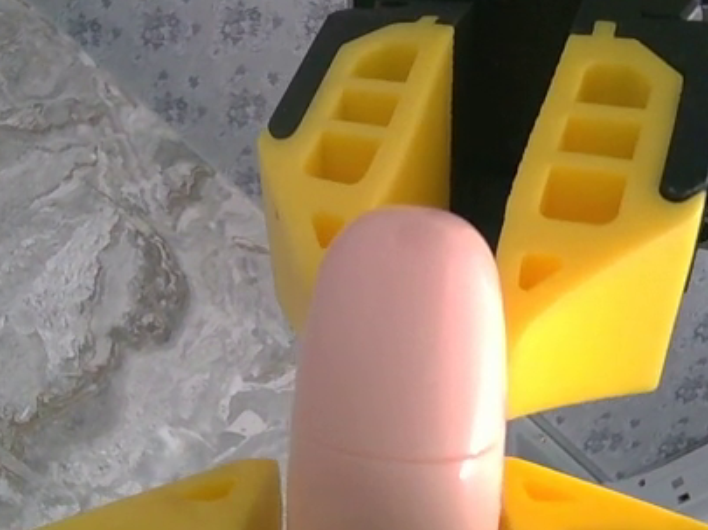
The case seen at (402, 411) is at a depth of 6 cm.
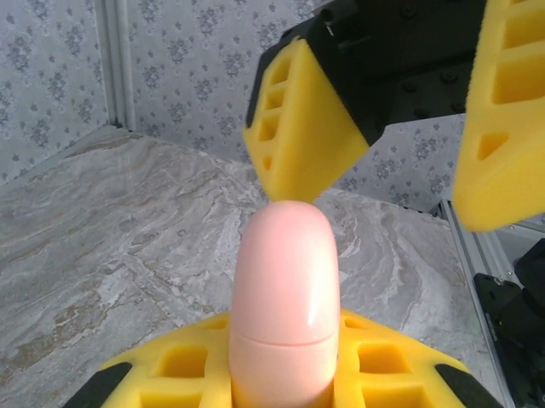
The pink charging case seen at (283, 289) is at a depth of 6 cm.
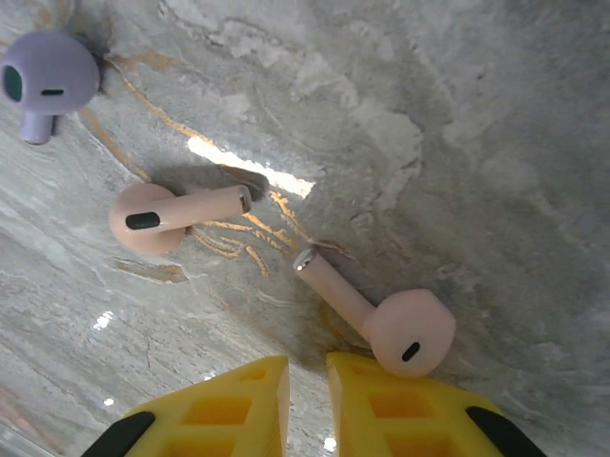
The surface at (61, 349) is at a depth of 15 cm.
